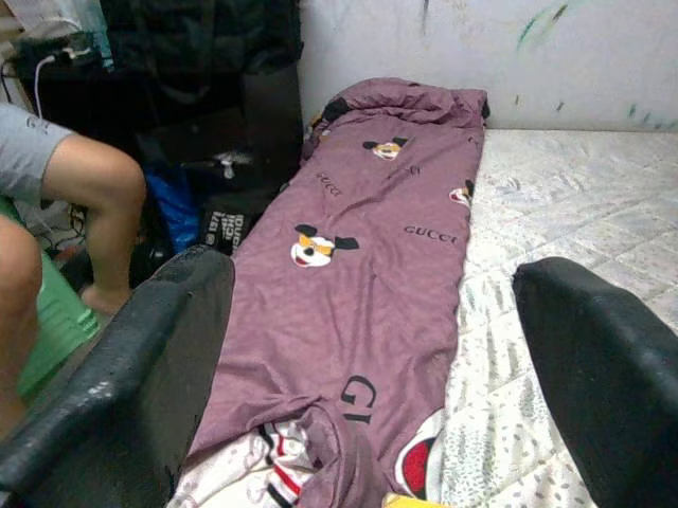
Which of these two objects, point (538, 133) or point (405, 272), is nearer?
point (405, 272)

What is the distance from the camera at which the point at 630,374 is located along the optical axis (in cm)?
6.3

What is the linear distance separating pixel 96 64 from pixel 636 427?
1441 millimetres

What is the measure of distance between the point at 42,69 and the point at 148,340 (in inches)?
53.07

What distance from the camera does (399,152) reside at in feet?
3.58

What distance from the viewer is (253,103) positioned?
3.639ft

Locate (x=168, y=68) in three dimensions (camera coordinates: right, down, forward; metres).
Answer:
(-0.400, -0.428, 1.019)

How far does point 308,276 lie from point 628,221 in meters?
0.62

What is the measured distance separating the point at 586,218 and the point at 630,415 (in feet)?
2.93

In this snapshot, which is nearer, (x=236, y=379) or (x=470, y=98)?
(x=236, y=379)

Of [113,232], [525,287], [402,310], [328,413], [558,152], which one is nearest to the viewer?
[525,287]

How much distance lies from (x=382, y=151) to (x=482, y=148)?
26.5 cm

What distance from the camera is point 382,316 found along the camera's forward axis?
61.8 cm

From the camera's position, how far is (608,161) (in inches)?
41.40

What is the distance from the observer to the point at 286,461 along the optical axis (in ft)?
1.34

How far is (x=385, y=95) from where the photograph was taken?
1.26 m

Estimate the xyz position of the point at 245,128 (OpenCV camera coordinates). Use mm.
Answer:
(-244, -316, 1132)

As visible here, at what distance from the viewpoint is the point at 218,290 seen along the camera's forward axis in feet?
0.29

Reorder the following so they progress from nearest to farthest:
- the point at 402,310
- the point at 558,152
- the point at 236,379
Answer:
the point at 236,379, the point at 402,310, the point at 558,152

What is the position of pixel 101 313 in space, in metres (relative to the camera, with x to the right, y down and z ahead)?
(-0.604, 0.166, 1.098)

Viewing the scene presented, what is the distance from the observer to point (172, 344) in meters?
0.07

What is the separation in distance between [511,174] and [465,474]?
0.76m

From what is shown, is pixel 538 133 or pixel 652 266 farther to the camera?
pixel 538 133
